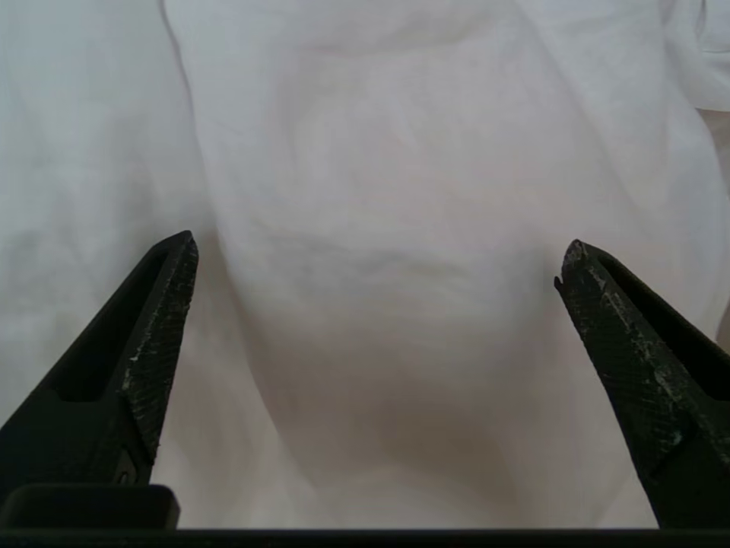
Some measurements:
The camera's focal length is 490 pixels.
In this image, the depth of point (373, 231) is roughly 5.4 inches.
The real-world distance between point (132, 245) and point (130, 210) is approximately 0.3 inches.
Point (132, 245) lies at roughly 4.8 inches from the camera.
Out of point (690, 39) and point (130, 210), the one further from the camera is point (690, 39).
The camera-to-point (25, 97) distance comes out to 4.4 inches.
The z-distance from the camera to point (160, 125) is 4.8 inches.
